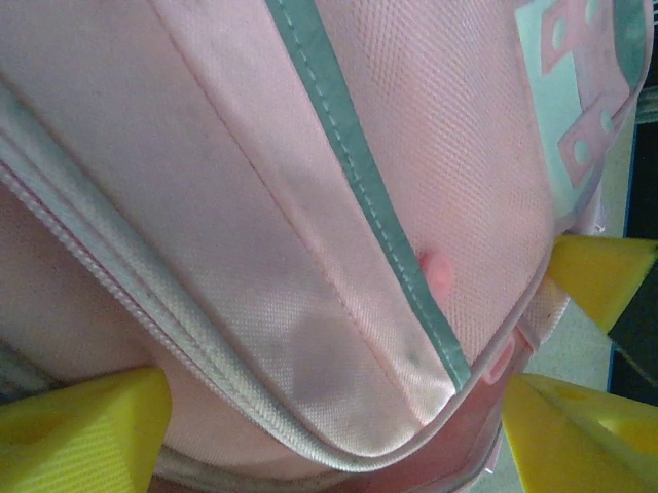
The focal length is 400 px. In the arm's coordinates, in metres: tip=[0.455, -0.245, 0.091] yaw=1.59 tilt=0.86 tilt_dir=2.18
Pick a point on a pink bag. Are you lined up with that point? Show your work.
Pink bag: at (298, 205)
Going straight down, the gripper lands at: (315, 384)
Error right in the picture ≈ -0.007 m
Error up in the picture ≈ 0.044 m
Picture right, in the arm's axes = (cos(yaw), sin(yaw)) = (cos(1.59), sin(1.59)) = (-0.019, 1.000)
Picture up, in the arm's axes = (-sin(yaw), cos(yaw)) = (-1.000, -0.019)
Move = error right × picture right + error up × picture up = -0.007 × (-0.019, 1.000) + 0.044 × (-1.000, -0.019) = (-0.044, -0.008) m
Target = tip + move = (0.455, -0.245) + (-0.044, -0.008) = (0.411, -0.253) m
Length of the move = √((-0.044)² + (-0.008)²) = 0.045 m
Lined up (within 0.02 m)? 0.045 ≥ 0.02, so no
